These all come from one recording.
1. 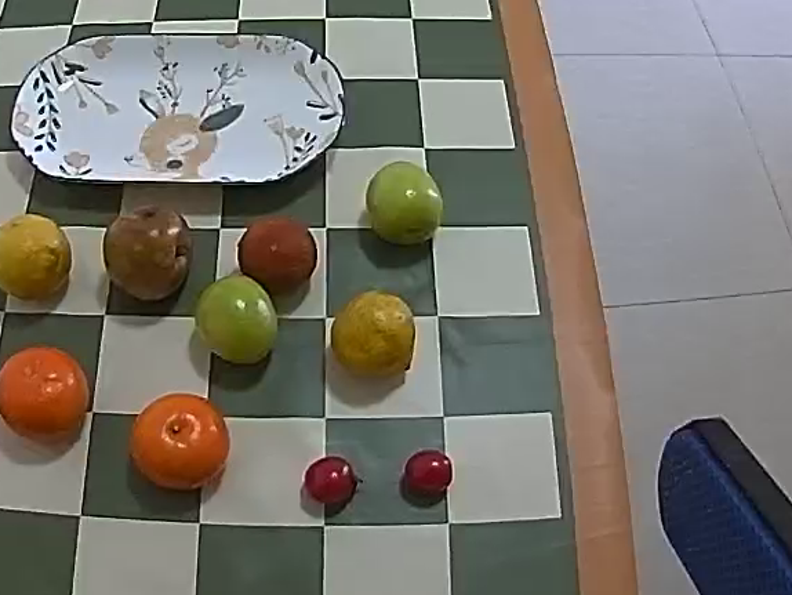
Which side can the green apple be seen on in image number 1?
left
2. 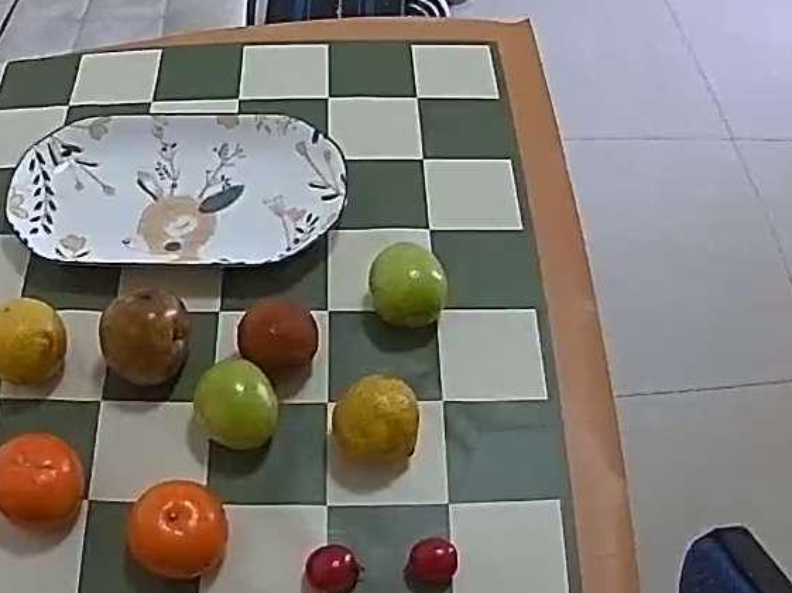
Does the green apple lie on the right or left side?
left
